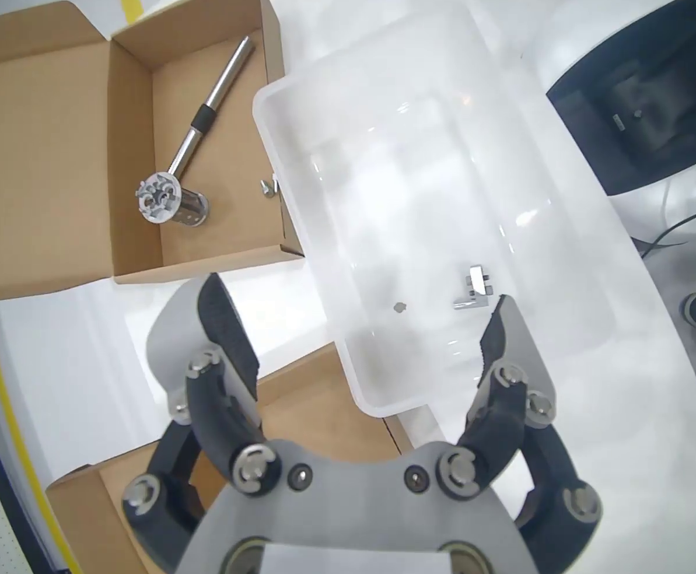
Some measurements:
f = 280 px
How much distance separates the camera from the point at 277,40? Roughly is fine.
33 centimeters or so.
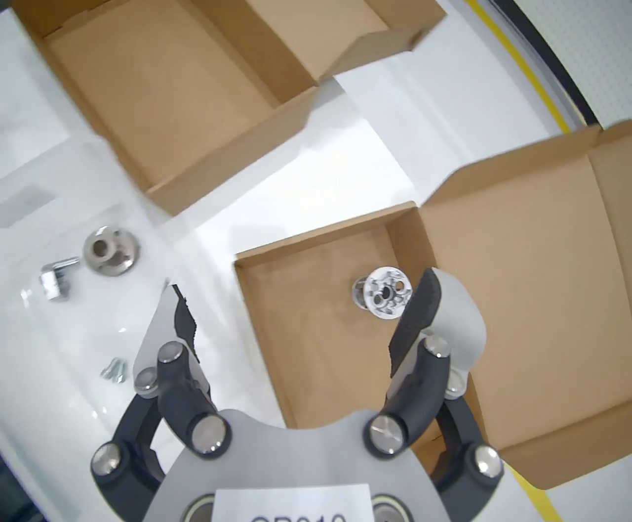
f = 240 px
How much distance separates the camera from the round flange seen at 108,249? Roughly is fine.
26 centimeters or so.
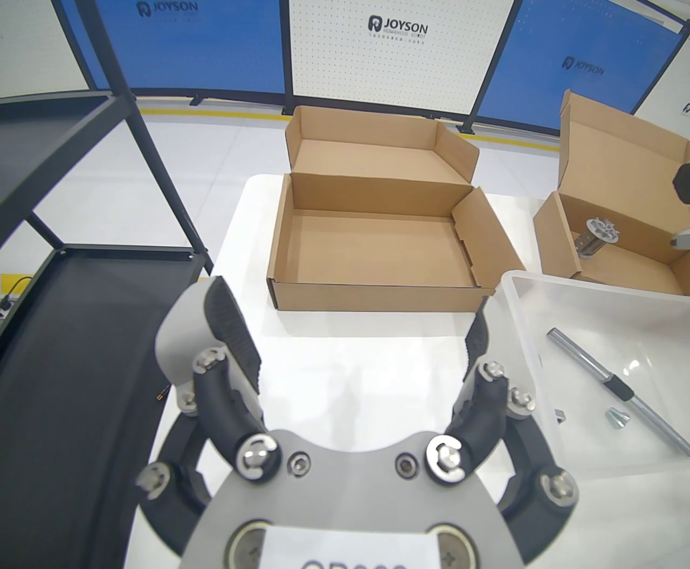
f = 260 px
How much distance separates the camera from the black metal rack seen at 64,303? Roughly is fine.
49 centimeters or so.
